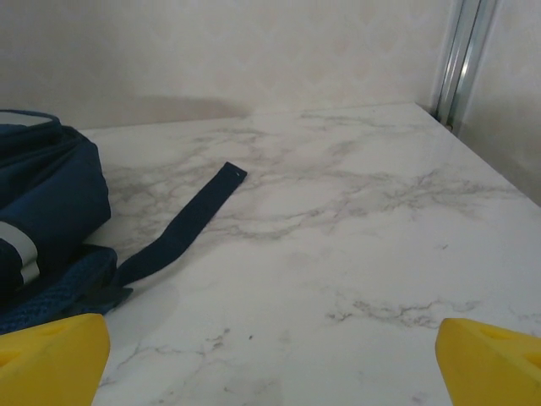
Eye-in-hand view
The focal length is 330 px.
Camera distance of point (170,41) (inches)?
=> 16.1 inches
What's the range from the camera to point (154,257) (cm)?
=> 24.3 centimeters
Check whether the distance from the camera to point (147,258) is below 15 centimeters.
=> no
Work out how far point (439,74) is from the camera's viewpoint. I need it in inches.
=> 18.1 inches
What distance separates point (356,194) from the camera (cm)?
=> 31.4 centimeters
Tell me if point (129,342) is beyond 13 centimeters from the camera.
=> yes
